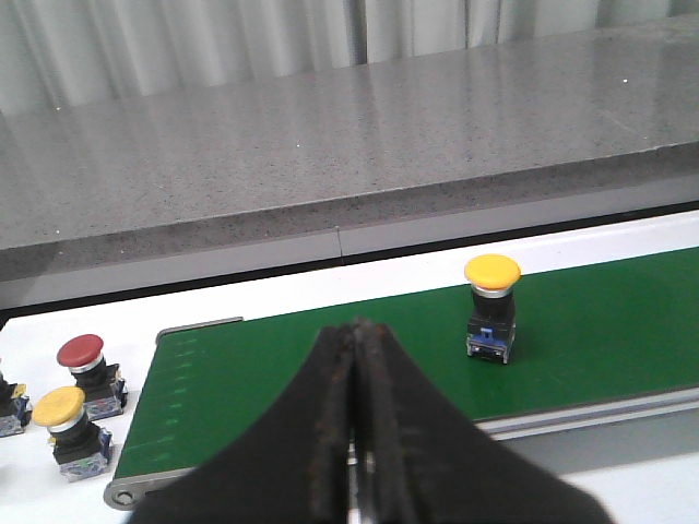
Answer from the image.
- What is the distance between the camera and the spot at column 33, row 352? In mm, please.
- 596 mm
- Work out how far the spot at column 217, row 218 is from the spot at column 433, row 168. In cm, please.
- 26.2 cm
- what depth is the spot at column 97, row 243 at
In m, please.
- 0.620 m
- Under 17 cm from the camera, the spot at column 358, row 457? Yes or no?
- Yes
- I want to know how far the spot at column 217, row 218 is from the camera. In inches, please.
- 24.3 in
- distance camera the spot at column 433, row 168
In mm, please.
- 651 mm
